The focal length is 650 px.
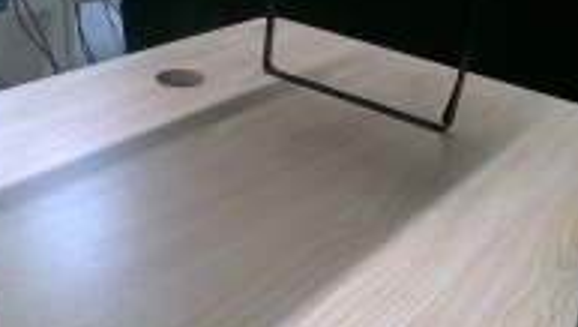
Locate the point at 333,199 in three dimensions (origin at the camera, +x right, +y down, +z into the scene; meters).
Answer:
(0.037, 0.032, 0.575)

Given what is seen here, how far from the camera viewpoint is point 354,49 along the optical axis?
3.154 feet

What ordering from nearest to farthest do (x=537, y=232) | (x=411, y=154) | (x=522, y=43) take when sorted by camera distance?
(x=537, y=232) → (x=411, y=154) → (x=522, y=43)

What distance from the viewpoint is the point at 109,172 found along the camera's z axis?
576 mm

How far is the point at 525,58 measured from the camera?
1.162 m

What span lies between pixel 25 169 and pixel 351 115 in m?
0.362

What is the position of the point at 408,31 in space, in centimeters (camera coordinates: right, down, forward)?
(22.8, -25.6, 132.3)

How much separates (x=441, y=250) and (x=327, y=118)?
252 millimetres

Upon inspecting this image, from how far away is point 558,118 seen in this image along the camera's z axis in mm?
793

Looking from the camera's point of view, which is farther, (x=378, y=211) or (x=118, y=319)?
(x=378, y=211)

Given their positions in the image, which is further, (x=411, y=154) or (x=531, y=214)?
(x=411, y=154)

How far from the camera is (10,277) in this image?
0.429m

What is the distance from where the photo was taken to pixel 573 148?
716 millimetres

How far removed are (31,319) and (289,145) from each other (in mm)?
336

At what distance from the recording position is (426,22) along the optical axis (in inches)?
50.55

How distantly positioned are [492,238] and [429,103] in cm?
28.2

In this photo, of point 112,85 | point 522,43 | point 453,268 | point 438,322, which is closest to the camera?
point 438,322

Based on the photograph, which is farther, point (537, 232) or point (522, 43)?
point (522, 43)

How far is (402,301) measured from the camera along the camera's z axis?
457 millimetres

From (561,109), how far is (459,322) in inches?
18.20

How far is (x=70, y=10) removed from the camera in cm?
204.6

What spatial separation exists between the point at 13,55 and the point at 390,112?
6.195 ft

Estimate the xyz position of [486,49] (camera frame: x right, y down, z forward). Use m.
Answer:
(0.339, -0.197, 1.196)
